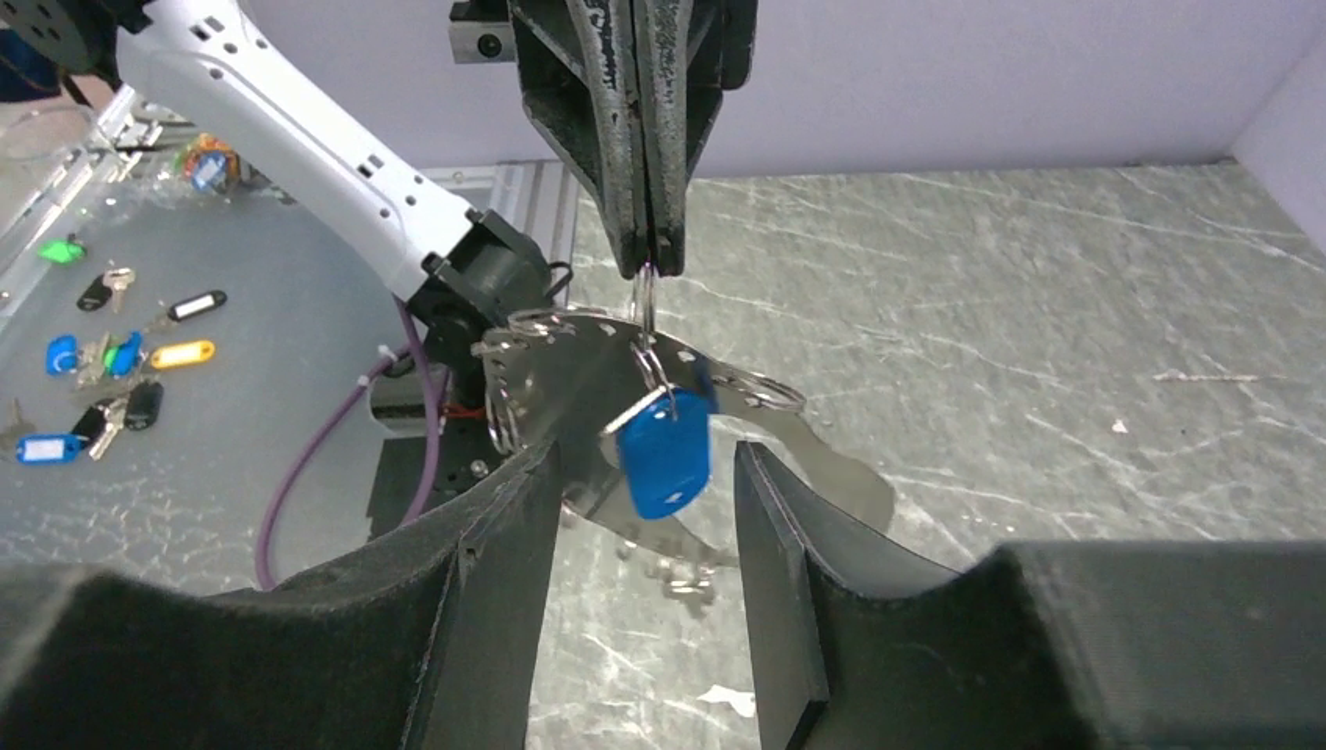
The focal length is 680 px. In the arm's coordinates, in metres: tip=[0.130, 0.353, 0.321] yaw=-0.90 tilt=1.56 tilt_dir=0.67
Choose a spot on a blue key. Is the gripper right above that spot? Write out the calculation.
Blue key: pixel (660, 438)
Going straight down, the gripper lands at: (649, 466)
Error right in the image ≈ 0.002 m
Error up in the image ≈ 0.005 m
Image right, in the arm's axes = (cos(yaw), sin(yaw)) = (cos(-0.90), sin(-0.90)) = (0.622, -0.783)
Image up, in the arm's axes = (-sin(yaw), cos(yaw)) = (0.783, 0.622)
Move = error right × image right + error up × image up = 0.002 × (0.622, -0.783) + 0.005 × (0.783, 0.622) = (0.005, 0.002) m
New position = tip + move = (0.130, 0.353) + (0.005, 0.002) = (0.135, 0.355) m
Distance to move = √(0.005² + 0.002²) = 0.005 m
Lined up (within 0.02 m)? 0.005 < 0.02, so yes
